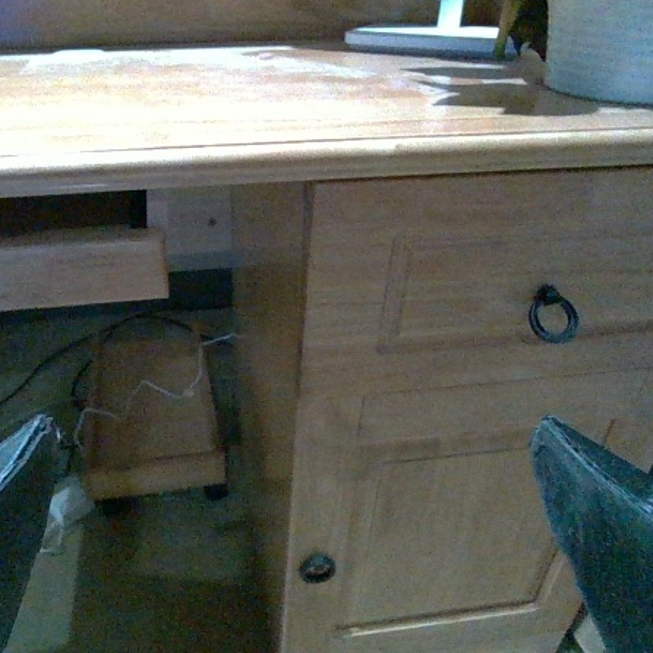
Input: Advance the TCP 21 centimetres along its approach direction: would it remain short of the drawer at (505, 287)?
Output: yep
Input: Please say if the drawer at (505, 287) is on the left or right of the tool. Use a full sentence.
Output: In the photo, the drawer at (505, 287) is found to the right of the gripper.
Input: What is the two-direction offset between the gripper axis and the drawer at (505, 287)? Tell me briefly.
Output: Shift 19.9 centimetres to the right and 14.6 centimetres down.
